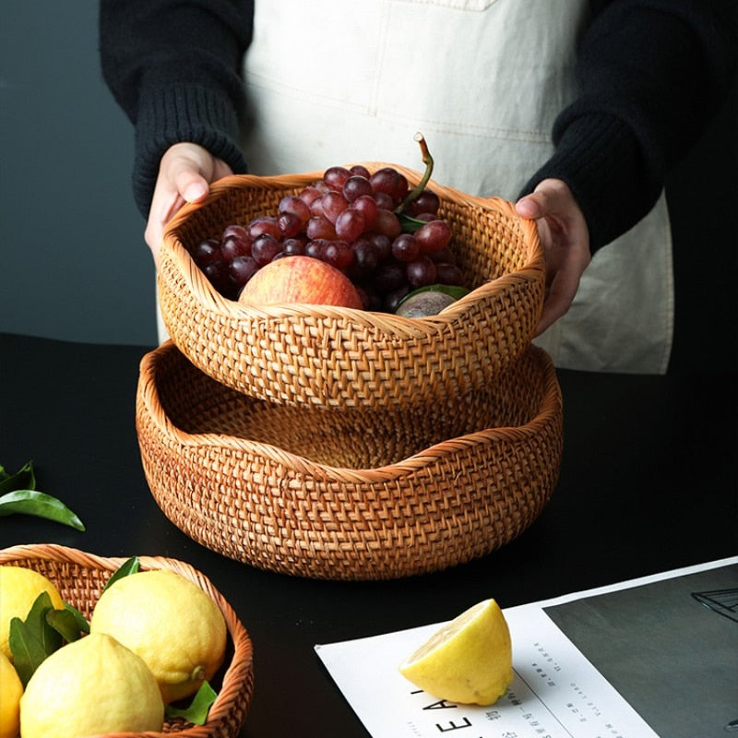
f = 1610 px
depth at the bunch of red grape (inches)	44.6
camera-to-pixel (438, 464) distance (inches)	40.4
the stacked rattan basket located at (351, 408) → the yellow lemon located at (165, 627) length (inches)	8.8
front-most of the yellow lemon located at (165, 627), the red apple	yellow lemon
